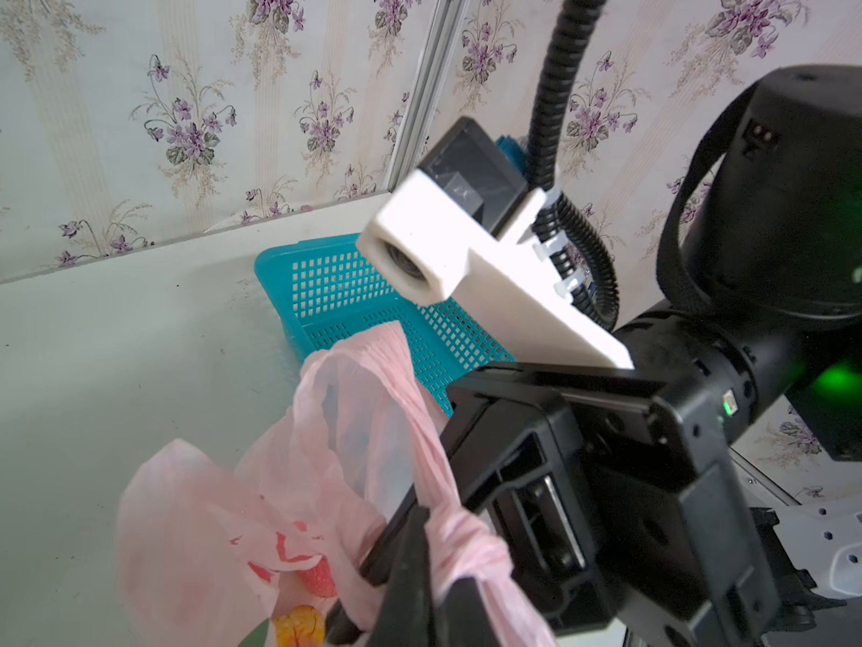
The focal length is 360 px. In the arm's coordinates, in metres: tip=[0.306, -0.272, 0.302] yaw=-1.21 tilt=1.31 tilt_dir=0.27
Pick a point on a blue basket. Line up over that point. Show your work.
Blue basket: at (329, 295)
Where the gripper would land: (434, 524)
Offset right in the image: about -0.064 m
Offset up in the image: about 0.349 m
Image right, in the arm's axes = (cos(yaw), sin(yaw)) = (cos(-1.21), sin(-1.21)) = (0.353, -0.936)
Image up, in the arm's axes = (-sin(yaw), cos(yaw)) = (0.936, 0.353)
Move = offset right * image right + offset up * image up = -0.064 * (0.353, -0.936) + 0.349 * (0.936, 0.353) = (0.304, 0.183) m
Target = tip + move = (0.306, -0.272) + (0.304, 0.183) = (0.610, -0.089) m
Distance to move = sqrt(0.304^2 + 0.183^2) = 0.355 m
Lined up before moving (within 0.02 m)? 0.355 >= 0.02, so no
